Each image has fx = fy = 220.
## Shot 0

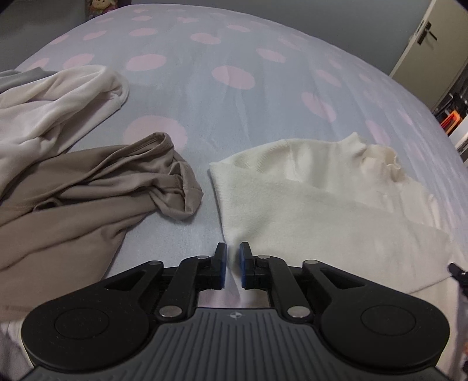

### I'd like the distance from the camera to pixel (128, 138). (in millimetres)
203 mm

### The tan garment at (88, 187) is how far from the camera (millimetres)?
153 mm

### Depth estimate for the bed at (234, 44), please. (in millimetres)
399 mm

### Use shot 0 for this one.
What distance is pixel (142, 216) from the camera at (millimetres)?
166 mm

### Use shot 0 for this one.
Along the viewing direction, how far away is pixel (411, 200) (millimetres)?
277 mm

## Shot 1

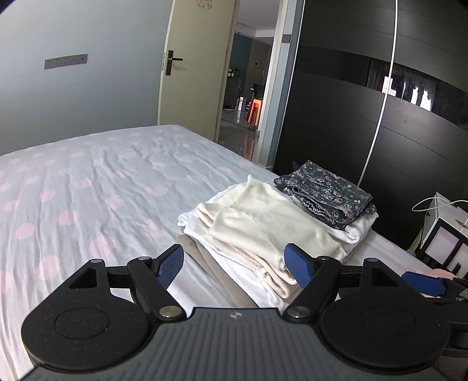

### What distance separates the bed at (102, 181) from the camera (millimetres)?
644 mm

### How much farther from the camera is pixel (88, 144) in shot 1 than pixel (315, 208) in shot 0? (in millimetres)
714 mm

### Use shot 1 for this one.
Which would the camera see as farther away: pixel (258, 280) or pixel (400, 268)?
Pixel (400, 268)

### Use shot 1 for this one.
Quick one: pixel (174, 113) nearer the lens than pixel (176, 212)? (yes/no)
No

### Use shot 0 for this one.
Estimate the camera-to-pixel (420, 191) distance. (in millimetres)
298 mm

